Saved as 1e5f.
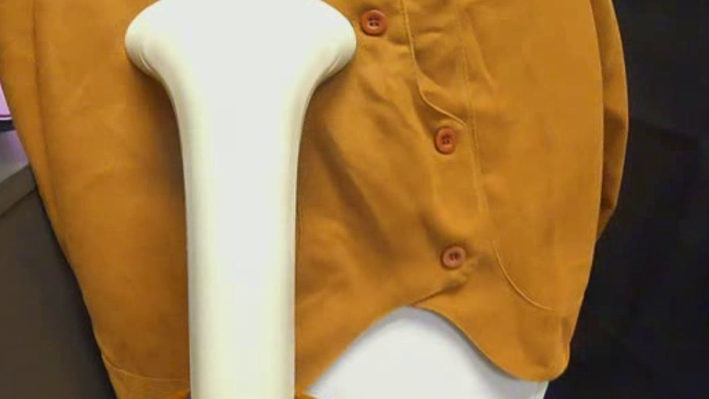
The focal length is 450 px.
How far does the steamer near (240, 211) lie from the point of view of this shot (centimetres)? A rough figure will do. ~13 centimetres
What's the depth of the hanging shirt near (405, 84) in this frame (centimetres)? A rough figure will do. ~24 centimetres
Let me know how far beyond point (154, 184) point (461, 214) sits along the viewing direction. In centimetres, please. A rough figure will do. ~6 centimetres
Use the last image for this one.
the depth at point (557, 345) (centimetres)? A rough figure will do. ~32 centimetres
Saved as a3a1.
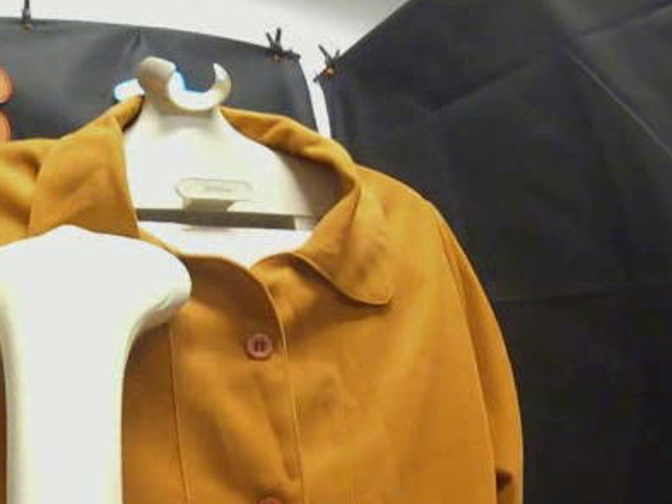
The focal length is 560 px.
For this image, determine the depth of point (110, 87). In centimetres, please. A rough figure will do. ~97 centimetres
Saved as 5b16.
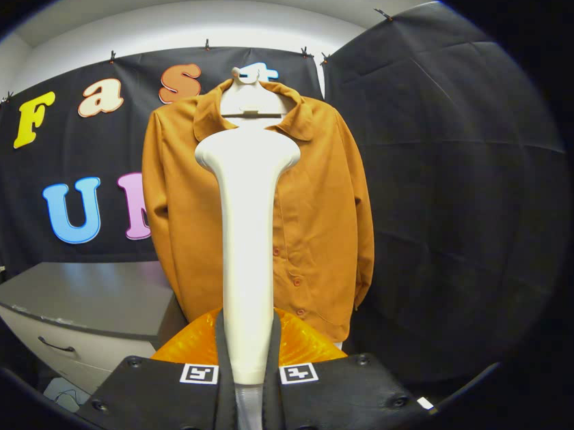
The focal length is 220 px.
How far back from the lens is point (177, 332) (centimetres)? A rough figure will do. ~28 centimetres
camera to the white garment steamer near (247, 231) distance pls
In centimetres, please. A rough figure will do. ~13 centimetres
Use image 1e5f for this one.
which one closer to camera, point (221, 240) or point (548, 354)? point (221, 240)
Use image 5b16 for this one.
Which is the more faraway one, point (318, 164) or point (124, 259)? point (124, 259)
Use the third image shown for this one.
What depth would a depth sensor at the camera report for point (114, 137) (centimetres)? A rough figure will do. ~68 centimetres
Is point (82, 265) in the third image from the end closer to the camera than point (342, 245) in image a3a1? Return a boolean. true
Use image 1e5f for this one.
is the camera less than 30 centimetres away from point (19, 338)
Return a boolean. true
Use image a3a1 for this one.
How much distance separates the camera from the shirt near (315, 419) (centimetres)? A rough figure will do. ~30 centimetres
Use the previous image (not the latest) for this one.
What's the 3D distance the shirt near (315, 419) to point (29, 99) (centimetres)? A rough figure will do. ~87 centimetres
